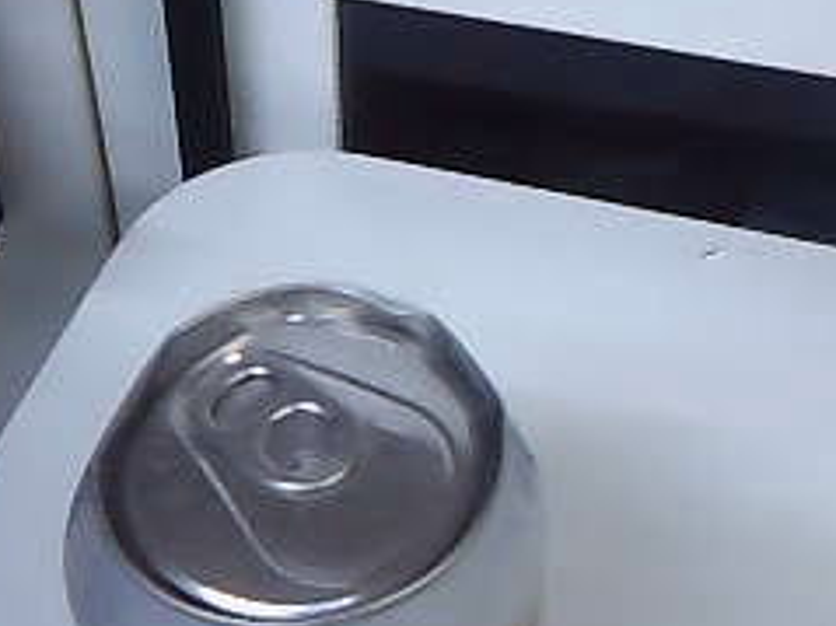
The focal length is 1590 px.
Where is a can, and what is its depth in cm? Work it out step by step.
Location: (306, 519)
Edges: (78, 622), (536, 622)
Span in the image = 536 − 78 = 458 px
True span ≈ 5.8 cm
Distance from the camera = focal length × true span / span in the image = 1590 × 5.8 / 458 = 20.1 cm
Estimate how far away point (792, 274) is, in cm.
40.3
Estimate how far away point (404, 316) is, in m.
0.227
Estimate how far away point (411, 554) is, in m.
0.196
